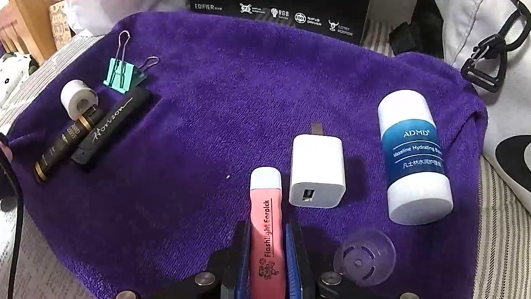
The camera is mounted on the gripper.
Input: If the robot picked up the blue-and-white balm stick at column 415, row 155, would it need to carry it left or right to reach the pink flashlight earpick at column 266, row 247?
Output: left
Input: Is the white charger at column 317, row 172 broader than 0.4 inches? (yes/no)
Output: Yes.
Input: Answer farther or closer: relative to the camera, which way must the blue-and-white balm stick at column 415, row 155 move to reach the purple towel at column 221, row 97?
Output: farther
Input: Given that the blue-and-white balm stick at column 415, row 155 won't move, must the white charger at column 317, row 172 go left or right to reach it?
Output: right
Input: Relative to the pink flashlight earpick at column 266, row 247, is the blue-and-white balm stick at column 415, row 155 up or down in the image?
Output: up
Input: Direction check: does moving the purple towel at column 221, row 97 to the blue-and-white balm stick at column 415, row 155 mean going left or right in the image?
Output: right
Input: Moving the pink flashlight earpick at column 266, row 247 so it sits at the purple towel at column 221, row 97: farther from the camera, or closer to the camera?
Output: farther
